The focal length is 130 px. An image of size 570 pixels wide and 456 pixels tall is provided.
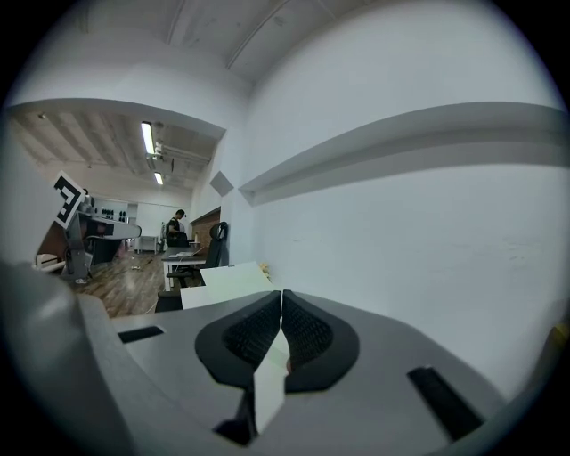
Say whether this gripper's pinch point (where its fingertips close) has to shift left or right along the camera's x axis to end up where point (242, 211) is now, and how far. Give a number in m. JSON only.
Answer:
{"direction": "left", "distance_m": 0.390}

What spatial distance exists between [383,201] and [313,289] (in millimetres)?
555

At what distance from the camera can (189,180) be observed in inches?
174.36

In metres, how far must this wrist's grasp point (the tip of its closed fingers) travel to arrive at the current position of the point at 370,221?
0.55

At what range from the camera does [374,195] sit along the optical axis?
1.648ft

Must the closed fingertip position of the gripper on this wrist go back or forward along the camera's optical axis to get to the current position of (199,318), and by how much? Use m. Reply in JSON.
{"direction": "back", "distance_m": 0.047}

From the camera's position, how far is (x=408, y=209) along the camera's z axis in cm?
40.2

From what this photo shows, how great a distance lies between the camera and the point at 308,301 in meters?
0.09

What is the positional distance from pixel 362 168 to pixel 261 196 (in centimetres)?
82.5

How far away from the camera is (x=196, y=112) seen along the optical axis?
940 mm

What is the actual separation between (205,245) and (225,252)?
6.674 ft

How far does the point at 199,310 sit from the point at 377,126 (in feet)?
2.13

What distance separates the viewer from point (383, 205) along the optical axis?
0.47 metres

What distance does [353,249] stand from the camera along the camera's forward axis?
1.823 ft

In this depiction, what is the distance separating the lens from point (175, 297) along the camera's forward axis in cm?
61.2

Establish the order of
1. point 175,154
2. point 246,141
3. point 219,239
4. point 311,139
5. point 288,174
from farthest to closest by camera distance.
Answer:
point 175,154 → point 246,141 → point 219,239 → point 288,174 → point 311,139

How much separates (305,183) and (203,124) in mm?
1256

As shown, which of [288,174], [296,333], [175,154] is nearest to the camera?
[296,333]

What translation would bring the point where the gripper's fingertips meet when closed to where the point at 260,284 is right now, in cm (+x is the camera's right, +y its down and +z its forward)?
(-12.5, 25.0, 54.5)

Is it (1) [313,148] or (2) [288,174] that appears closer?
(1) [313,148]

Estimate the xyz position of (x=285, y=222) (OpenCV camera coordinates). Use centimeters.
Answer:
(-0.5, -2.2, 89.2)

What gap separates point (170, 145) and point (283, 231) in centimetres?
390.2

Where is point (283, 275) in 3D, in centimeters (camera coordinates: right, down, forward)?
(-1.7, 33.3, 86.2)

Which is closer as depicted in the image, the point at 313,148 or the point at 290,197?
the point at 313,148

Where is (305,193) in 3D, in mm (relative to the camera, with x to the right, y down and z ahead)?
(117, -189, 780)

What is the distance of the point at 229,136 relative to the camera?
1131 mm

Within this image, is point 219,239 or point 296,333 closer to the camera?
point 296,333
